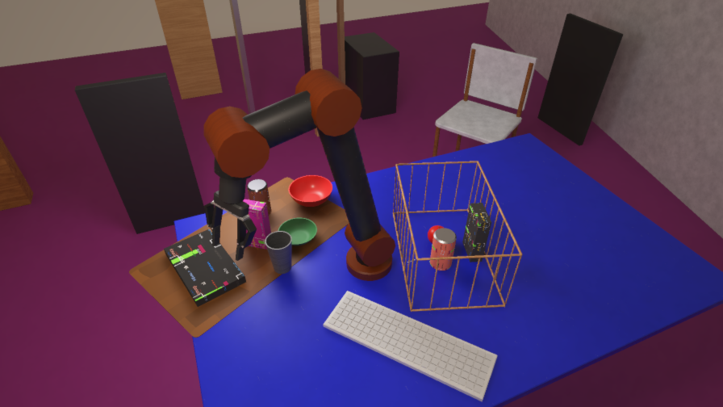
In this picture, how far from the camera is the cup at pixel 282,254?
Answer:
~1.29 metres.
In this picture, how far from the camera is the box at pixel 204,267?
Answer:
~1.33 metres.
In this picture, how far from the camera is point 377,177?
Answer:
~1.73 metres.
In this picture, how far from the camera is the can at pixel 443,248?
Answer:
~1.30 metres.
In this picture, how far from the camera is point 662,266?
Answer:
~1.38 metres.
